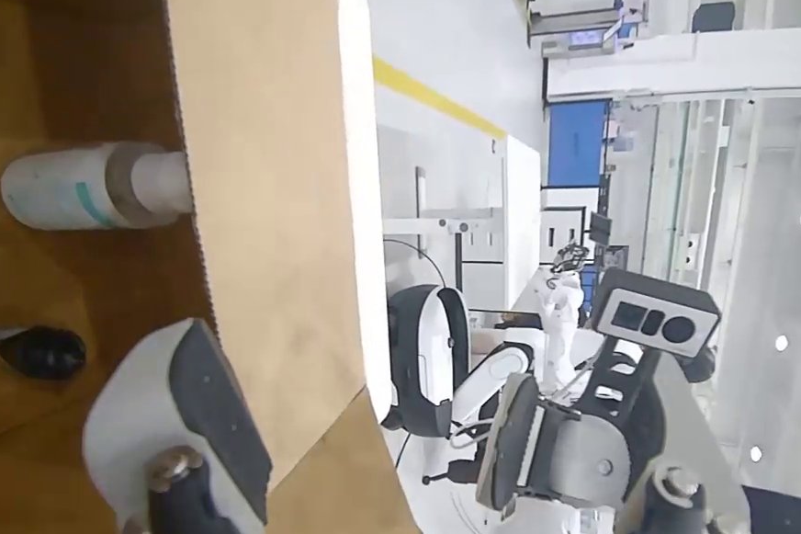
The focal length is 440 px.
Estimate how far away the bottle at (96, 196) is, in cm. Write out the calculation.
Physical size ~ 3.8 cm
Endpoints: (95, 143), (97, 229)
Size in the image = sqrt((97 - 95)**2 + (229 - 143)**2) = 86 px
Distance = focal length * physical size / size in the image = 440 * 3.8 / 86 = 19.4 cm
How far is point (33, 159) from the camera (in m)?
0.199
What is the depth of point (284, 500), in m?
0.204
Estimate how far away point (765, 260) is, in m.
5.614
